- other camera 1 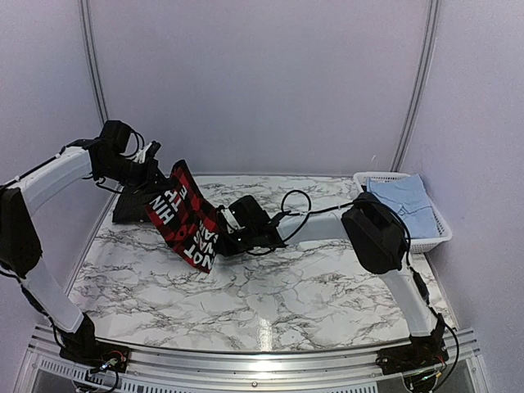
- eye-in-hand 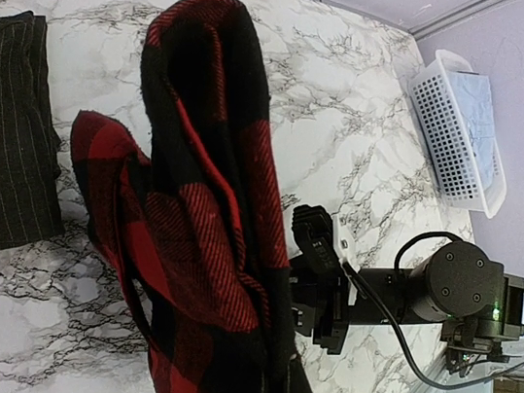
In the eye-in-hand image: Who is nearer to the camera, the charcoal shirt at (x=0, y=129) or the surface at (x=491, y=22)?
the charcoal shirt at (x=0, y=129)
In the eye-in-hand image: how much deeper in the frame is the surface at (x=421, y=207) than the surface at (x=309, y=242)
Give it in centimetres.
33.0 centimetres
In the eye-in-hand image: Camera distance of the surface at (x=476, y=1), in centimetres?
59.4 centimetres
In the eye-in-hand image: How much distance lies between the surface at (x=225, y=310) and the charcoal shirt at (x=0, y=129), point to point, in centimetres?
24.1 centimetres
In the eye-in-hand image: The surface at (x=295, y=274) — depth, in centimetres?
31.5 centimetres
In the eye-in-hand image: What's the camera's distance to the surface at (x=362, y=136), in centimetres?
49.0 centimetres
